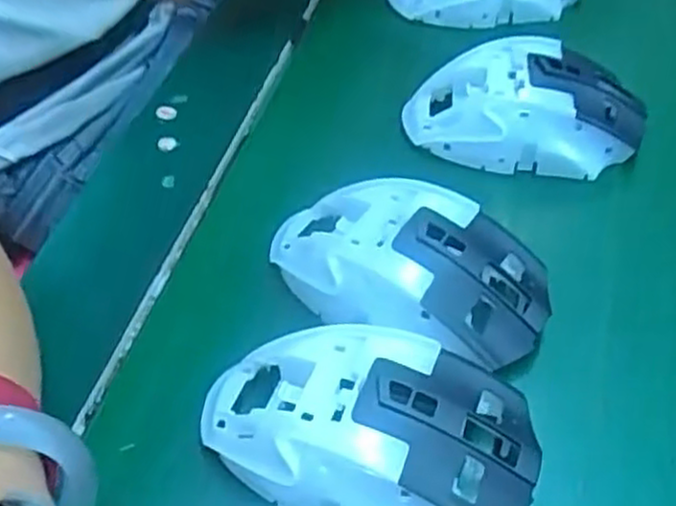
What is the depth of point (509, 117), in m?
0.35
